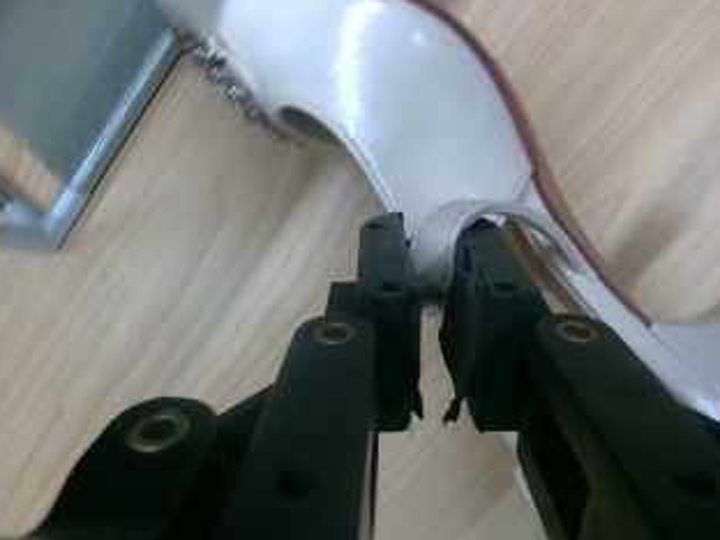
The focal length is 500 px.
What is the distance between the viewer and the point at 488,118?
13.9 centimetres

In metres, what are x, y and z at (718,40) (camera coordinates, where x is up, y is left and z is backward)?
(0.081, -0.127, -0.167)

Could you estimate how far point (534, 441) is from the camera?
0.261 feet

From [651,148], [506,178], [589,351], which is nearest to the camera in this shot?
[589,351]

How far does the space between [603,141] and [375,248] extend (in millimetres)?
123

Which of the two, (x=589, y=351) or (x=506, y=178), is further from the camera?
(x=506, y=178)

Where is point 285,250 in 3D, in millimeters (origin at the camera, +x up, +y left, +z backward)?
(8, 31, -214)

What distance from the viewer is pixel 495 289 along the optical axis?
85 mm

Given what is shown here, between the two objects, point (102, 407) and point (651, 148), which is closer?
point (651, 148)

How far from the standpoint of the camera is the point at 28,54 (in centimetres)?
23.8

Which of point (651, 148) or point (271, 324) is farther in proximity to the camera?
point (271, 324)

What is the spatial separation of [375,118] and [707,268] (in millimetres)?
132

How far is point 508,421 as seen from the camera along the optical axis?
8.6 cm

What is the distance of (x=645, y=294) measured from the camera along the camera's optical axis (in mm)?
178

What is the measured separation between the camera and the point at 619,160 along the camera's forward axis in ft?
0.58

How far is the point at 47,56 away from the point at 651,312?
282 millimetres

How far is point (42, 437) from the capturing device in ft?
0.83

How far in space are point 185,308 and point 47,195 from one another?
0.290ft

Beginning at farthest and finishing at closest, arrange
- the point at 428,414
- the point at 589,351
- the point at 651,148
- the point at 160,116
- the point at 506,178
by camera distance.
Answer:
the point at 160,116
the point at 428,414
the point at 651,148
the point at 506,178
the point at 589,351

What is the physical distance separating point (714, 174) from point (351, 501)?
0.605 feet

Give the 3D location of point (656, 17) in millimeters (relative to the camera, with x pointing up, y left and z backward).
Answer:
(91, -107, -172)

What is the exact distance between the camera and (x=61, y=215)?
9.10 inches
